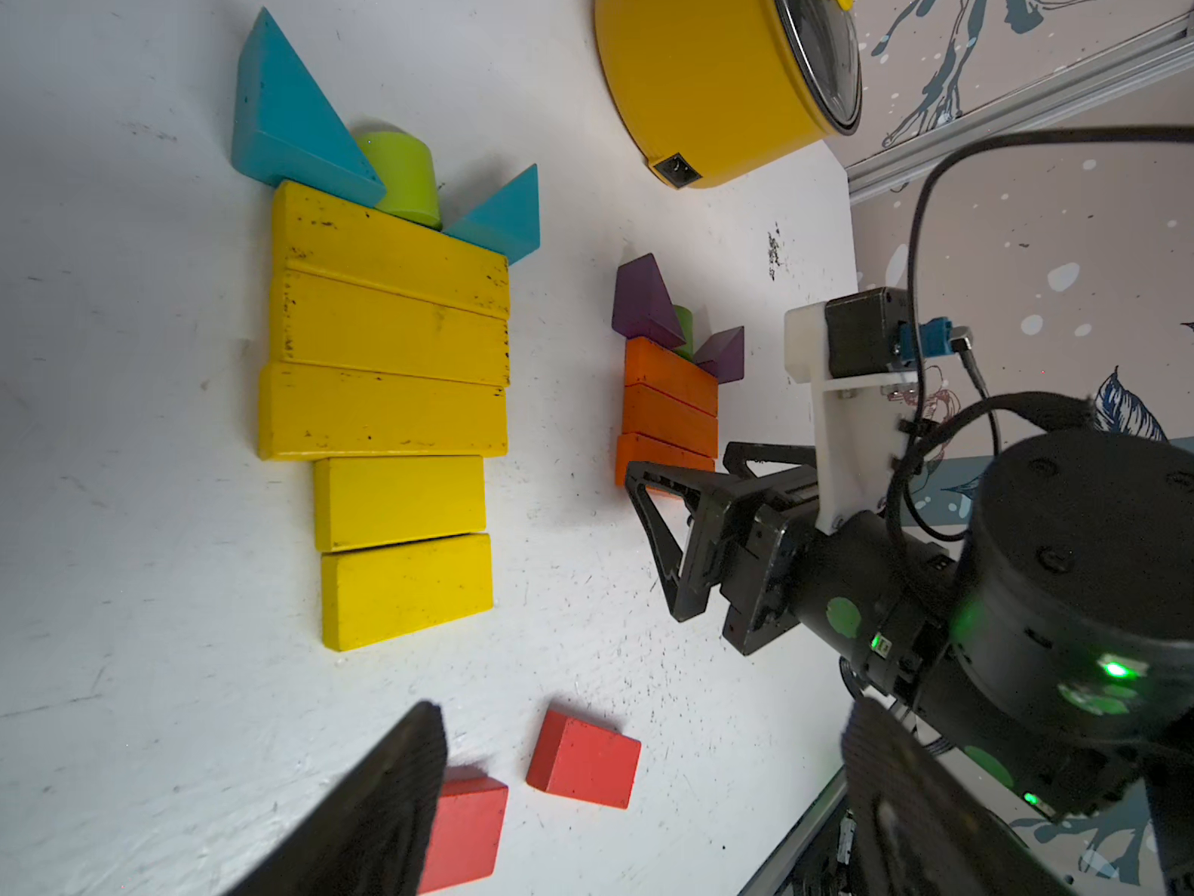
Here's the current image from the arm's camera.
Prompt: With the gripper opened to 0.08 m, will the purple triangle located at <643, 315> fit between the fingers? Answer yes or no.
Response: Yes.

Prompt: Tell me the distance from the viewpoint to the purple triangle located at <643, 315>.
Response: 0.301 m.

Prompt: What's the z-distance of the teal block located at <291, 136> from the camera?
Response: 0.162 m.

